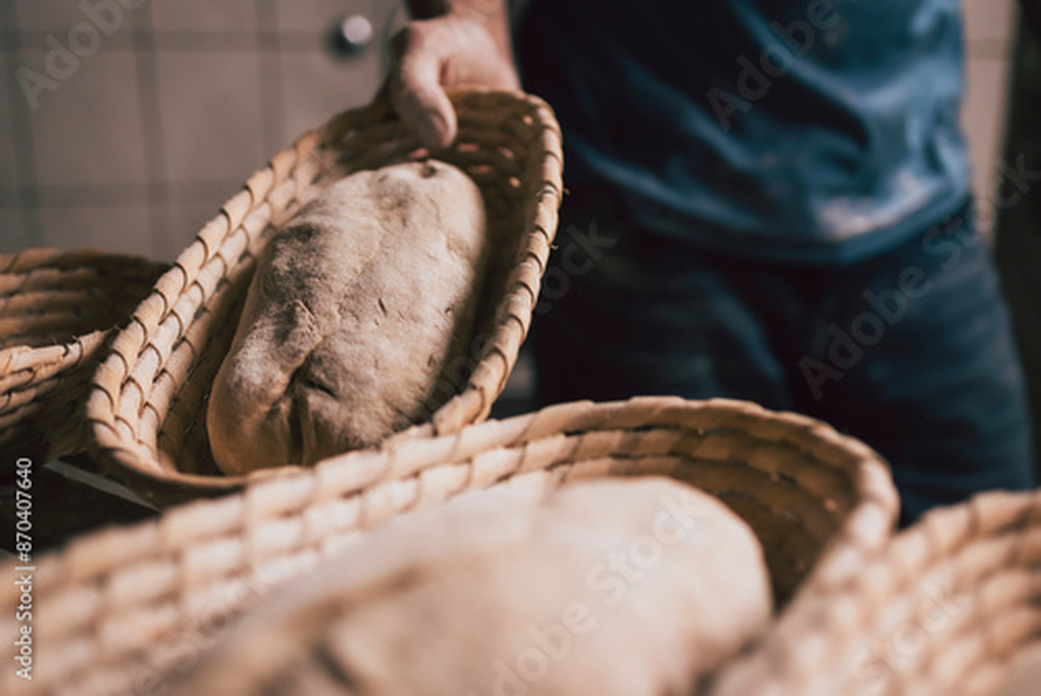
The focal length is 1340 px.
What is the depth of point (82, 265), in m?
0.899
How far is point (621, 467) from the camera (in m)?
0.694
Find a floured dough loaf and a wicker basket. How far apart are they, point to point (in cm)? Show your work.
Floured dough loaf: pixel (352, 319), depth ≈ 78.8 cm
Wicker basket: pixel (225, 263), depth ≈ 84.0 cm
Offset in the image plane ≈ 9.3 cm
Depth offset = 84.0 − 78.8 = 5.2 cm
Total distance = √(offset in the image plane² + depth offset²) = √(9.3² + 5.2²) = 10.7 cm
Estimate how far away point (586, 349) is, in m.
1.112
